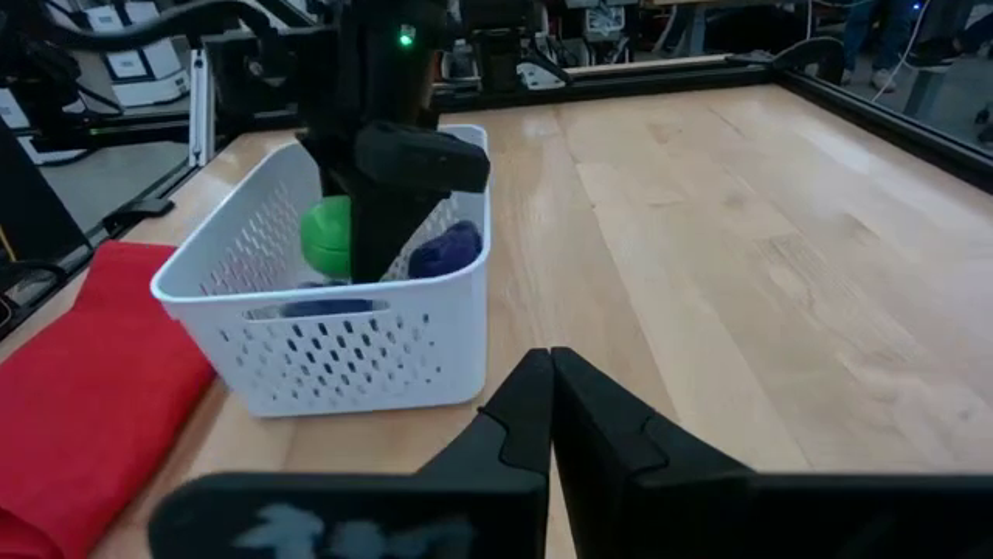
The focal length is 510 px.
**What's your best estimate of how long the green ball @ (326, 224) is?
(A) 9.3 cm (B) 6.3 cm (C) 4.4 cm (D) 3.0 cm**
(C)

